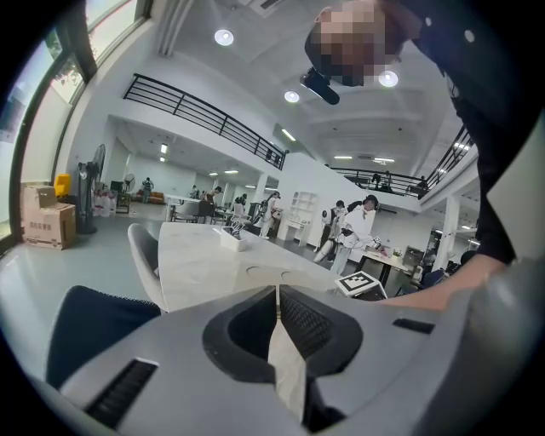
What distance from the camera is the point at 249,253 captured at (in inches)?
24.67

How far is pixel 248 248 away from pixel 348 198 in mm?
3892

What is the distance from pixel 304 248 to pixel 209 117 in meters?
4.887

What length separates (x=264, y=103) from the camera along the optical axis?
3.977 m

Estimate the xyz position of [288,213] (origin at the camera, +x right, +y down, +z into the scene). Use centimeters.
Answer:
(46.6, -29.9, 482.1)

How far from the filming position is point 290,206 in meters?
4.807

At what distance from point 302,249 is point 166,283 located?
3.825m

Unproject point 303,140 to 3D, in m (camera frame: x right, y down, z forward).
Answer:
(1.434, -4.220, 5.969)

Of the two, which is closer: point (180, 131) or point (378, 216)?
point (180, 131)

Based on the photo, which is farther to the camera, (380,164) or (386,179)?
(380,164)

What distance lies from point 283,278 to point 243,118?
5.163m

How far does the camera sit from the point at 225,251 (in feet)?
1.868

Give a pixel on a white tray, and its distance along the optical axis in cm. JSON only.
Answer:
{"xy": [232, 238], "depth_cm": 58.9}

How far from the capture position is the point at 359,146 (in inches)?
223.93

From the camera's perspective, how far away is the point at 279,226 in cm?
470.2

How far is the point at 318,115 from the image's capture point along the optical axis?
479.1 cm

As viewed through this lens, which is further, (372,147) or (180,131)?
(372,147)

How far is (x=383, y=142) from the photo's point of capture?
465.3 centimetres
